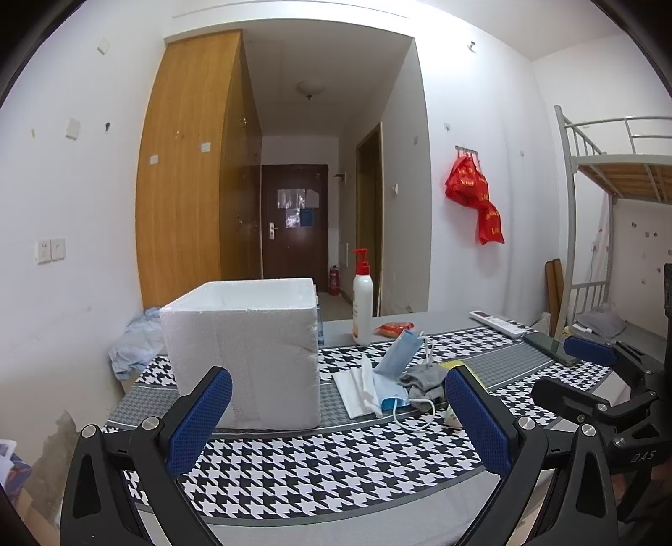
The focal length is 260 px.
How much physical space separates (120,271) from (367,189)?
2.585m

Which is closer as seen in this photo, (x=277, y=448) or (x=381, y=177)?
(x=277, y=448)

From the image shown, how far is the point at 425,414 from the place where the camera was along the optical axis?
0.309 m

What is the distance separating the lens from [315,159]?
3.671 m

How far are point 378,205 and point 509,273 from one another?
140.5 cm

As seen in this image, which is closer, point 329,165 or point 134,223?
point 134,223

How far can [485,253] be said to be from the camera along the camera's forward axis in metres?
1.606

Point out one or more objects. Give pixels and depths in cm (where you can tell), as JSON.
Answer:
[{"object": "white foam box", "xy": [248, 353], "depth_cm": 25.5}, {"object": "pump bottle", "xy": [362, 303], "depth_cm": 51.3}, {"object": "remote", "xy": [497, 322], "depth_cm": 58.2}, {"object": "phone", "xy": [550, 346], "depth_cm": 42.8}, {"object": "bunk bed", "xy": [608, 177]}, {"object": "red snack packet", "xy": [394, 329]}]

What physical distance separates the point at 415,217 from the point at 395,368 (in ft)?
4.907

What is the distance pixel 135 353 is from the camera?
914mm

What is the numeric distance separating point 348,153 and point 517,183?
2295mm

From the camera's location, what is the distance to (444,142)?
1.373 m

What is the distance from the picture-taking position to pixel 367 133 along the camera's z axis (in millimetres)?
2417

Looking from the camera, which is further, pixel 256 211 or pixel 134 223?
pixel 256 211

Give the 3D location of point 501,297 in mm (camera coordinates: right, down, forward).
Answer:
(1268, 46, 1725)

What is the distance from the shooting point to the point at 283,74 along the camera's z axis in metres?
1.771

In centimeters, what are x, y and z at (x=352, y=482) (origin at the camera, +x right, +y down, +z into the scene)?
(1.4, 19.1, 20.9)

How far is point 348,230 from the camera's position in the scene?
3.401 meters
